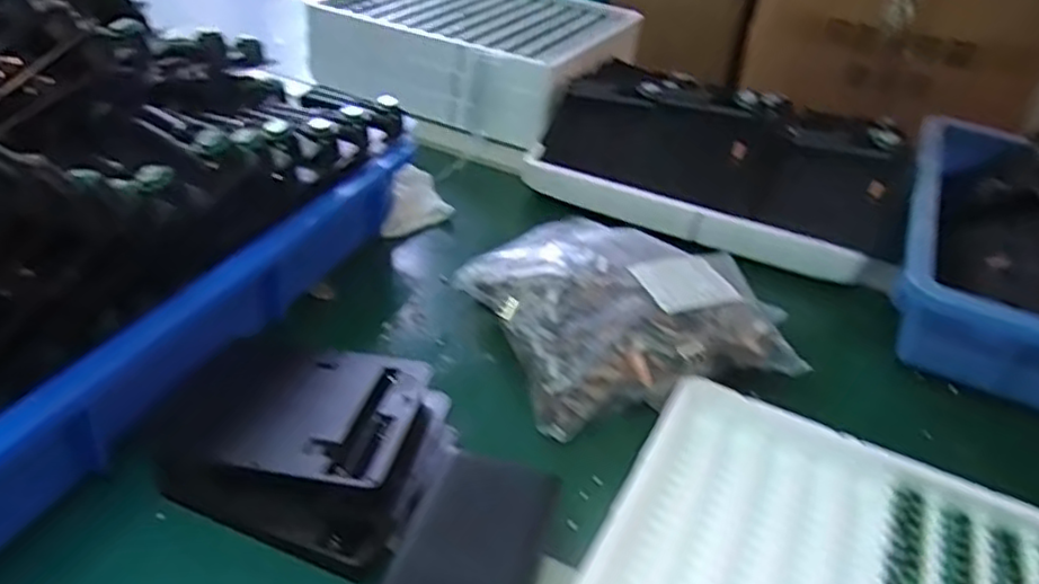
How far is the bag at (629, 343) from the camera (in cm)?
55.7
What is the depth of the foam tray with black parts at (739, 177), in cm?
71.3
